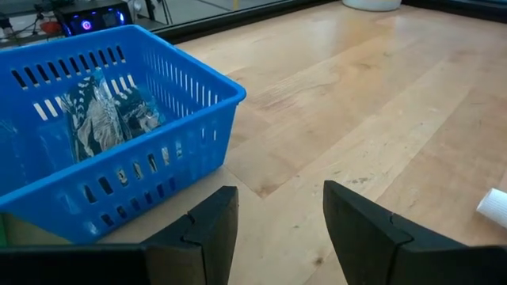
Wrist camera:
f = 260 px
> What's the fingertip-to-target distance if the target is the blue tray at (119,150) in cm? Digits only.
7.0
